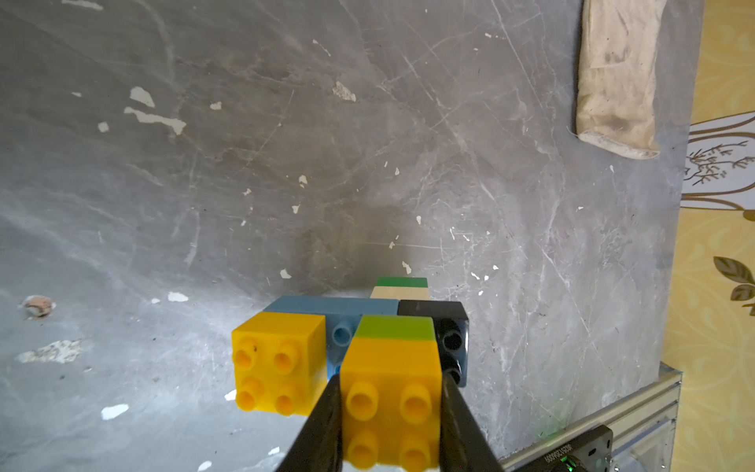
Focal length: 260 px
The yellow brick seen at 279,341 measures 3 cm across.
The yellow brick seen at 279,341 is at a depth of 10 cm.
